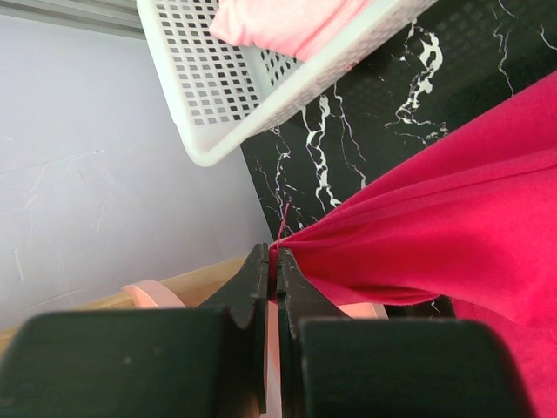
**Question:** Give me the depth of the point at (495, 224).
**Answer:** Somewhere near 16.8 centimeters.

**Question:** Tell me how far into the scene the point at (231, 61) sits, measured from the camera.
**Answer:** Looks like 37.1 centimeters.

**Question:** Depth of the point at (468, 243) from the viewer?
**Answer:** About 17.4 centimeters from the camera.

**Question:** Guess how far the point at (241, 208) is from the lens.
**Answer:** The point at (241, 208) sits about 44.8 centimeters away.

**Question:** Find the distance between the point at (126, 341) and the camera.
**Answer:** 3.2 centimeters.

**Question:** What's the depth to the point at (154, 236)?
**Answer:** 37.9 centimeters from the camera.

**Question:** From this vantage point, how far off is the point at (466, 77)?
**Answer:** I'd estimate 23.8 centimeters.

